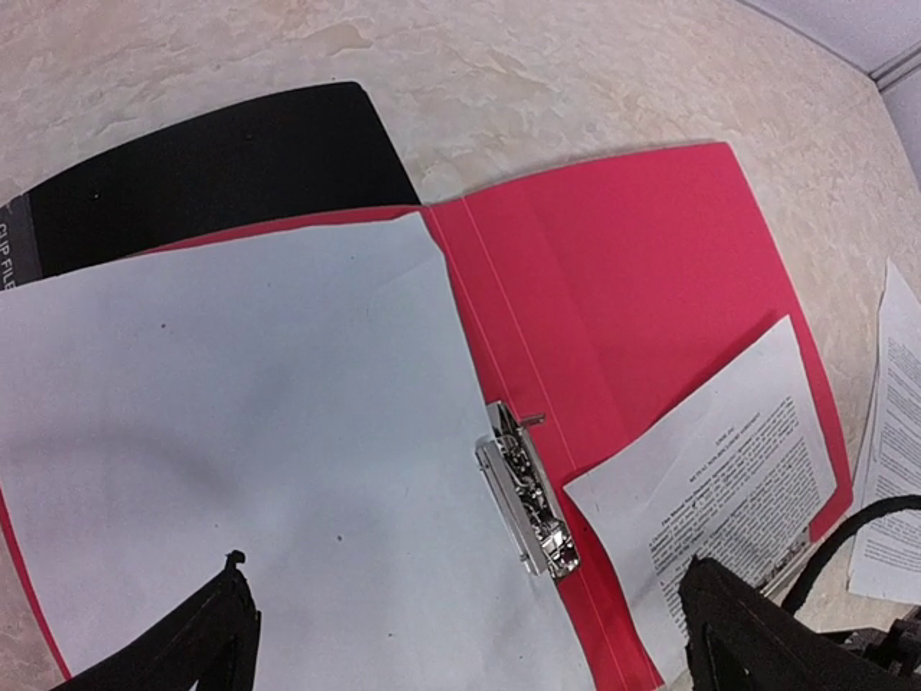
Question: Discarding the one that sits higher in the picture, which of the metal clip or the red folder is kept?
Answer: the metal clip

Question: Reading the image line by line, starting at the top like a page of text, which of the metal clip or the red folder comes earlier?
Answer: the red folder

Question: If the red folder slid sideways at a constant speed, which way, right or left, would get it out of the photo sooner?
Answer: right

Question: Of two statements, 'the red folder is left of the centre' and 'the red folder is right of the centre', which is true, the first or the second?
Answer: the second

